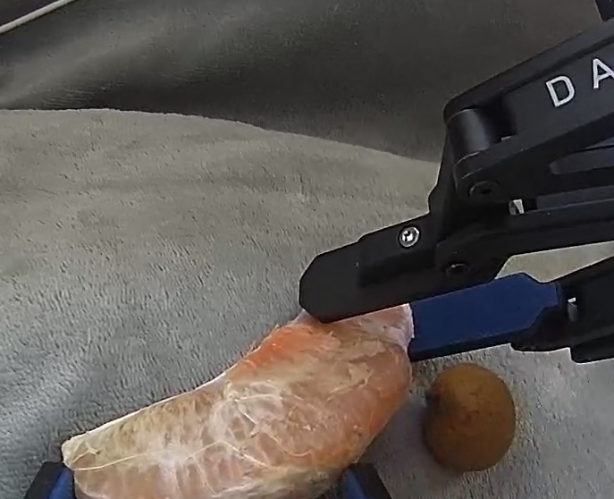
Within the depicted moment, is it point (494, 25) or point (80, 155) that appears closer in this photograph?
point (80, 155)

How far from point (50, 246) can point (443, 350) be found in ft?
0.364

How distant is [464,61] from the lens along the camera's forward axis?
0.251 m

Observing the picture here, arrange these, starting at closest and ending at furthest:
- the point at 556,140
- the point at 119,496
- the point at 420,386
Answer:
1. the point at 556,140
2. the point at 119,496
3. the point at 420,386

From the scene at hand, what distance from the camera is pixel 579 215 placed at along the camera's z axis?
0.090 m

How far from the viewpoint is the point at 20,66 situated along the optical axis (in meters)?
0.194

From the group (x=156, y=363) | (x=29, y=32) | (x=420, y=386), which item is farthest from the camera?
(x=29, y=32)

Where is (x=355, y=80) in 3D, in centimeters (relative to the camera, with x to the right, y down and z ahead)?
(2.4, -7.7, 24.2)

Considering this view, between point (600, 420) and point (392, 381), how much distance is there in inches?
4.36

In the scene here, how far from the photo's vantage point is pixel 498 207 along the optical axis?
0.094 metres

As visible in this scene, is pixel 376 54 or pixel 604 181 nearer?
pixel 604 181

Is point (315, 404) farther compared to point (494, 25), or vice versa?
point (494, 25)

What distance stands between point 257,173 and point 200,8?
7.5cm

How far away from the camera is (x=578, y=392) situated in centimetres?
18.6

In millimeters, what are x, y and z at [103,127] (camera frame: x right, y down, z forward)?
(-69, -44, 180)

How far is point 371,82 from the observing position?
0.247 m

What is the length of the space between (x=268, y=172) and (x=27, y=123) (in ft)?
0.282

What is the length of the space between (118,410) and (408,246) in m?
0.074

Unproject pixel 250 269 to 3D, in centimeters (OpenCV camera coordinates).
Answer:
(-1.6, 0.6, 16.1)

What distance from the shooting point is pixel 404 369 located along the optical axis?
0.133 meters

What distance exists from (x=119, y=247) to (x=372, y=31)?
14.6 cm

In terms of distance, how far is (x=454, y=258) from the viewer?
0.341 ft

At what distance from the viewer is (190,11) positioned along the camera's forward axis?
20.2 cm
